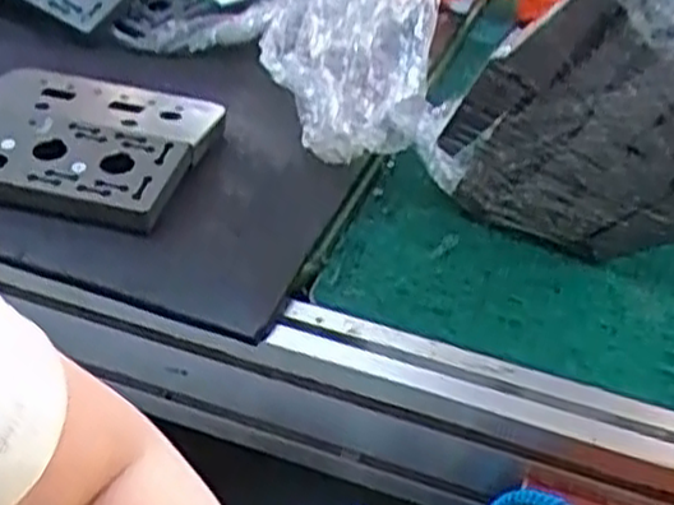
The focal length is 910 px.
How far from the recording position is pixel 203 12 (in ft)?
2.346

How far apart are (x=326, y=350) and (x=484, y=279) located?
0.379 feet

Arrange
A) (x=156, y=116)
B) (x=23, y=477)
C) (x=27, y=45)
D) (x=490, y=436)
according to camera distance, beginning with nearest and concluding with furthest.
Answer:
(x=23, y=477), (x=490, y=436), (x=156, y=116), (x=27, y=45)

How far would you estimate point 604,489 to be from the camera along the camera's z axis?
1.443 feet

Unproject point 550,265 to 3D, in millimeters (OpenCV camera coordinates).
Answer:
(125, 8, 539)

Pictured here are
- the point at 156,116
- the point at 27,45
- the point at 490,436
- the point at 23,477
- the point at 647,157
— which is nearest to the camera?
the point at 23,477

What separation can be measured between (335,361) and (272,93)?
21.9 cm

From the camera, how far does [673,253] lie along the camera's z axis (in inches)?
21.26

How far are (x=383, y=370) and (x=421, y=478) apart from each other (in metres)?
0.066

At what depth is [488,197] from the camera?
55.5 centimetres

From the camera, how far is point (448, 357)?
1.519 feet

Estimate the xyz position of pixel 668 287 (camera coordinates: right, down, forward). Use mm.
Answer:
(190, 20, 532)

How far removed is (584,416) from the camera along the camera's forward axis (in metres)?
0.445

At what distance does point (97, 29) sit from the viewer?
0.703m

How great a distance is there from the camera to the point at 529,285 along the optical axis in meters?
0.525

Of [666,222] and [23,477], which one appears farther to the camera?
[666,222]

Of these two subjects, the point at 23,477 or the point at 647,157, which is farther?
the point at 647,157

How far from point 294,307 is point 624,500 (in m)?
0.186

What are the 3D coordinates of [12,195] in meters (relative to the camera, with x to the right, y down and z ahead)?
(-0.181, -0.032, 0.503)

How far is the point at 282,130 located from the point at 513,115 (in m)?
0.153

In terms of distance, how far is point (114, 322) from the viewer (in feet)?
1.590

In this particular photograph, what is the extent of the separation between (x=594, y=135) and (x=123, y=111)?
0.293 metres

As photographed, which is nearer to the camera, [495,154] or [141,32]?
[495,154]
